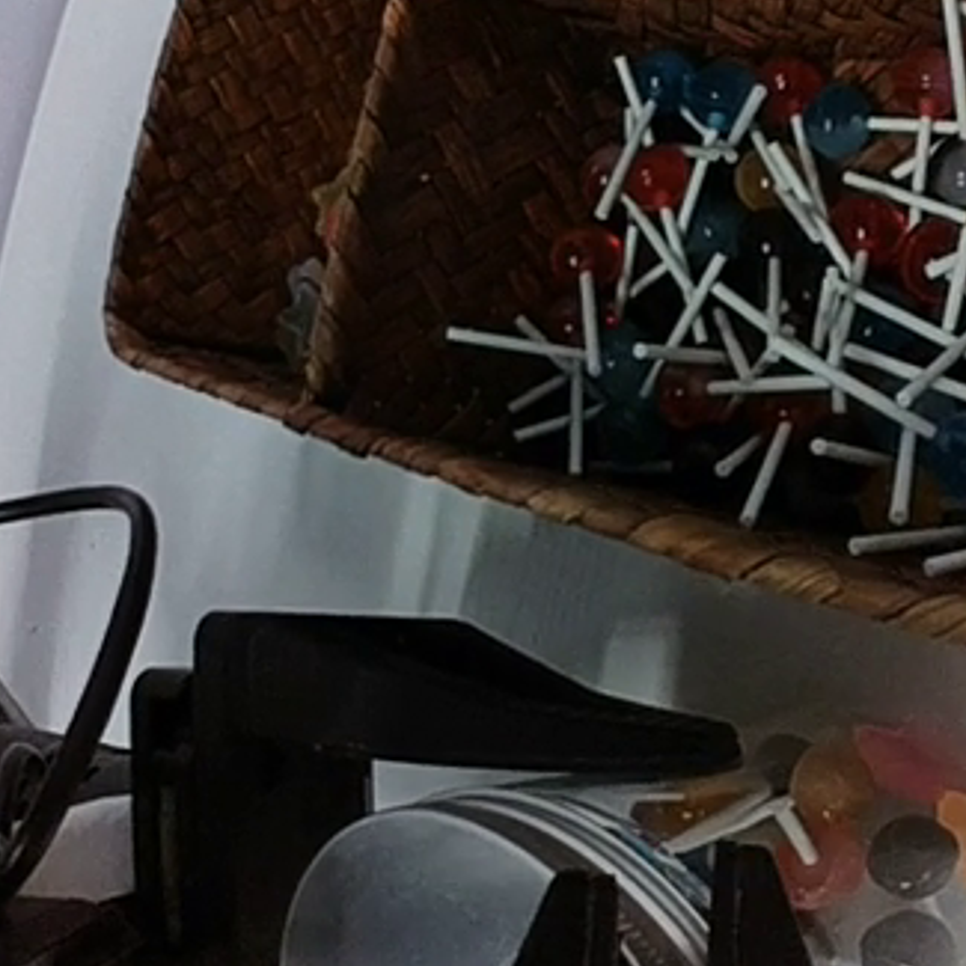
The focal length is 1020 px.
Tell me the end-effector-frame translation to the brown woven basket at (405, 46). 4.1cm to the left, 6.6cm up, 12.7cm forward
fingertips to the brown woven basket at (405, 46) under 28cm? yes
